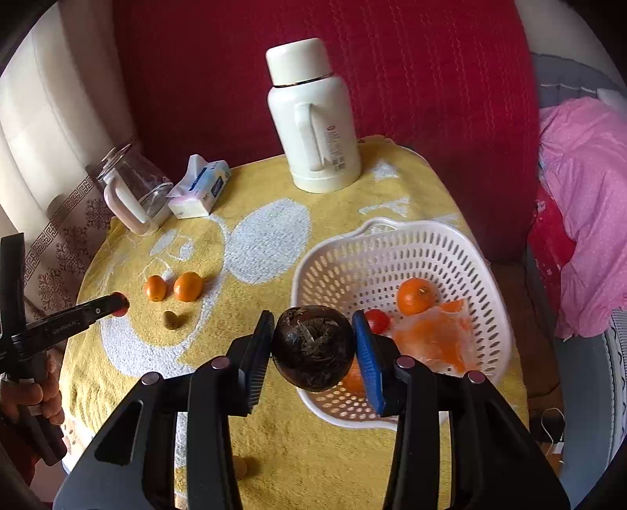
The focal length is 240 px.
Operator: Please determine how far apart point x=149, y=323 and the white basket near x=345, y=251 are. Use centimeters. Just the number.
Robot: 31.0
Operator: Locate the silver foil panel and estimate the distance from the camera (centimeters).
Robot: No silver foil panel in this image
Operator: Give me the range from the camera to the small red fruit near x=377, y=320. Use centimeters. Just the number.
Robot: 21.2
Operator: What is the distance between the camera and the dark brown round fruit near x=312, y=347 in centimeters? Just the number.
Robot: 9.7
